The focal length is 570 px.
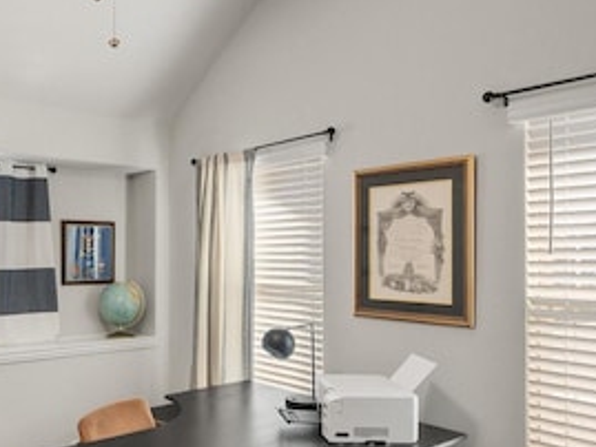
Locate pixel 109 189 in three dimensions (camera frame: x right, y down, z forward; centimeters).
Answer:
(-133, -24, 382)

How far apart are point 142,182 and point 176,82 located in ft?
2.39

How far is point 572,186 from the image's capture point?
2.35m

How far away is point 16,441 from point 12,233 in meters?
1.25

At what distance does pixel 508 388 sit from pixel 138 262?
2419 millimetres

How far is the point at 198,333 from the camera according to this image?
11.2 ft

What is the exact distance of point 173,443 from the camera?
198 cm

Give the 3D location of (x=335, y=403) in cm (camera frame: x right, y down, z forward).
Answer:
(12, 68, 218)

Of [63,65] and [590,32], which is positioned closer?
[590,32]

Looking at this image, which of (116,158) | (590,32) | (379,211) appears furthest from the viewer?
(116,158)

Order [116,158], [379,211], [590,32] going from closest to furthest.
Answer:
1. [590,32]
2. [379,211]
3. [116,158]

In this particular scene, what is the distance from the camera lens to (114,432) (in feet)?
7.18

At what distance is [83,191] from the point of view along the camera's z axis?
12.0 ft

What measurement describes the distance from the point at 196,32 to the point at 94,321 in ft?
6.45

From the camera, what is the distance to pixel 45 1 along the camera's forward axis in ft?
8.51

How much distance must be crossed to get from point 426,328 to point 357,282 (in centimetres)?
38

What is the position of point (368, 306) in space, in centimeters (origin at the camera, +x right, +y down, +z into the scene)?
(29, 40, 282)

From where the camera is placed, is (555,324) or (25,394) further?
(25,394)

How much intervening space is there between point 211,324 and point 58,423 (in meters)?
1.14

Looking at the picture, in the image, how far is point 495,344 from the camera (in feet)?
8.08

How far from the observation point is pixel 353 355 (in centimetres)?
286

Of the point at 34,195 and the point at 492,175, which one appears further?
the point at 34,195

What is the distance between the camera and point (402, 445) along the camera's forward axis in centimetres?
223
